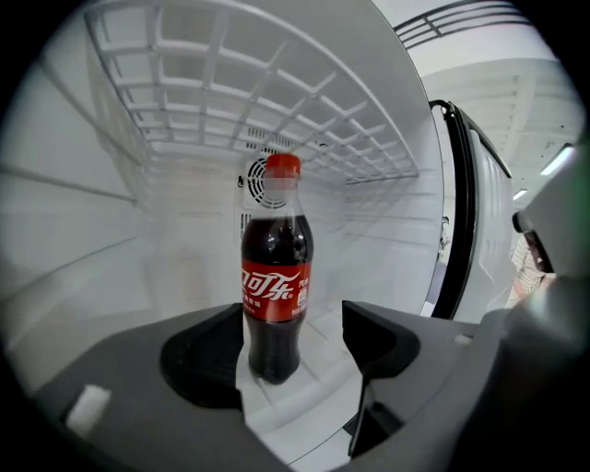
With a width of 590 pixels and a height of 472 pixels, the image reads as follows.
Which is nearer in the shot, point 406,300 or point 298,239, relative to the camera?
point 298,239

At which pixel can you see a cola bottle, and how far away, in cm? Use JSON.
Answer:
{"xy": [275, 277], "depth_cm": 8.5}

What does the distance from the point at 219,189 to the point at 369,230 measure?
0.891 ft

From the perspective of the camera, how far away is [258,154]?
0.578 feet

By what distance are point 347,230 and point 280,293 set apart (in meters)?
0.26

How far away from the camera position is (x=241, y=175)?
18.4cm

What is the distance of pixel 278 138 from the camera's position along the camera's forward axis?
0.21 metres

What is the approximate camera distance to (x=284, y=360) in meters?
0.10

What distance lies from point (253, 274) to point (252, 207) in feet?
0.43

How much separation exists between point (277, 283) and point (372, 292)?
0.26m

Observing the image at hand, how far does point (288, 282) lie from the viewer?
0.09m

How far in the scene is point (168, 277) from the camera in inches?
5.65

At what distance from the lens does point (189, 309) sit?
159 millimetres

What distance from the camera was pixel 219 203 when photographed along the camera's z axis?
6.88 inches

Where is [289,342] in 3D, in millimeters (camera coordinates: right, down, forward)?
(-4, 87, 96)

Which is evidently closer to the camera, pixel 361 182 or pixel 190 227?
pixel 190 227

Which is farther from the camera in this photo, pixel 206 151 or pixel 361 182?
pixel 361 182

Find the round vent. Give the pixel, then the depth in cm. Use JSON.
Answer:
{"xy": [258, 180], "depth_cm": 19.3}

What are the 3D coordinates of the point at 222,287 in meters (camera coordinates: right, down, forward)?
(-0.109, 0.077, 0.188)
